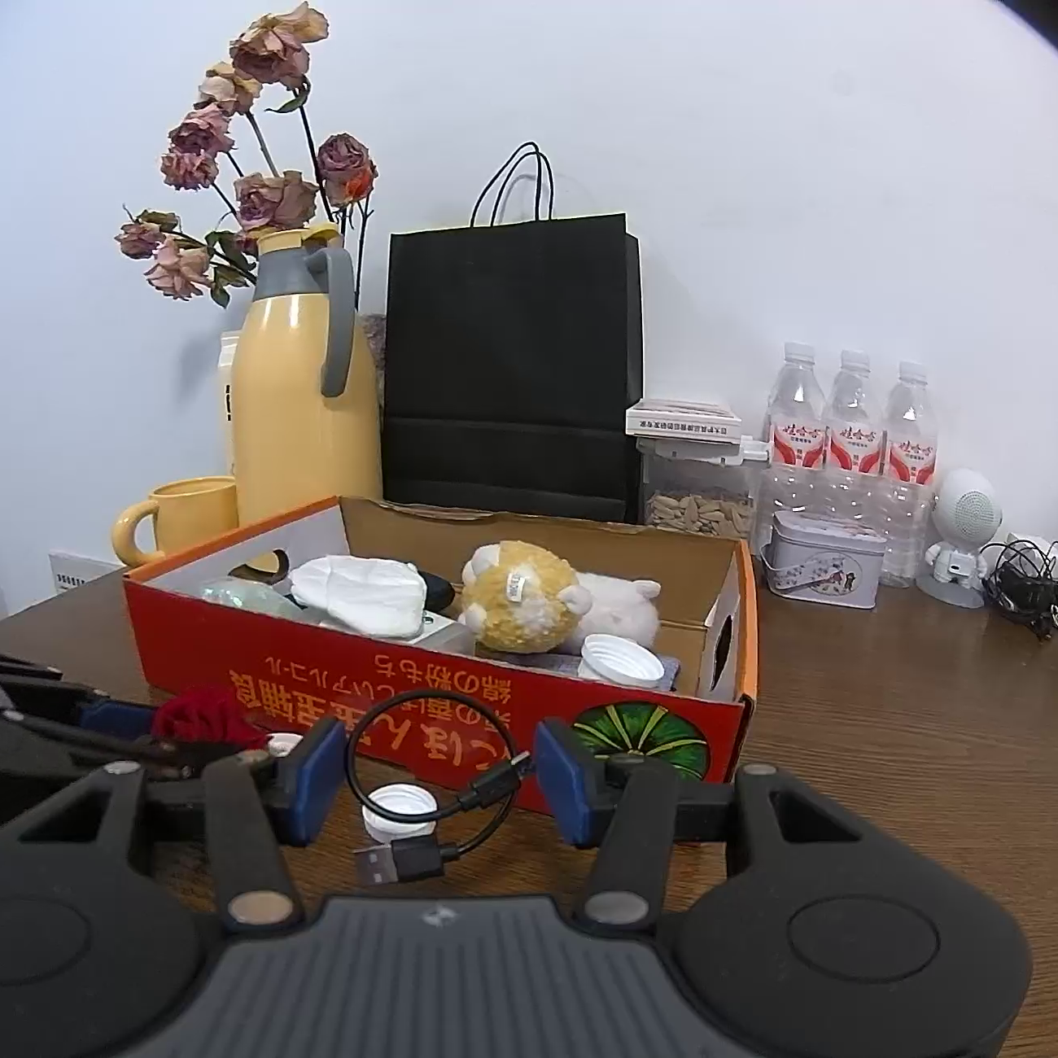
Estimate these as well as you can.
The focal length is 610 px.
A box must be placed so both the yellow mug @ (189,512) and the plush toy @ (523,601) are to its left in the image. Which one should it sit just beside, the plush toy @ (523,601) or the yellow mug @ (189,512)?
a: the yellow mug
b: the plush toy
b: the plush toy
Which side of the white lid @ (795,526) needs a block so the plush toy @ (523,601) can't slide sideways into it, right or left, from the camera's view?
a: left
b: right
a: left
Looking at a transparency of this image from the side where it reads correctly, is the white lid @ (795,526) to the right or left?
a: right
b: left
a: right
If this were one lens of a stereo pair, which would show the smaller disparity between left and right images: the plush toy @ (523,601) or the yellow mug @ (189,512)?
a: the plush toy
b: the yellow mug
b: the yellow mug
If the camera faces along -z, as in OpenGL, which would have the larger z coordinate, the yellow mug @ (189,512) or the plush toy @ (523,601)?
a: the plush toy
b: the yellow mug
a: the plush toy
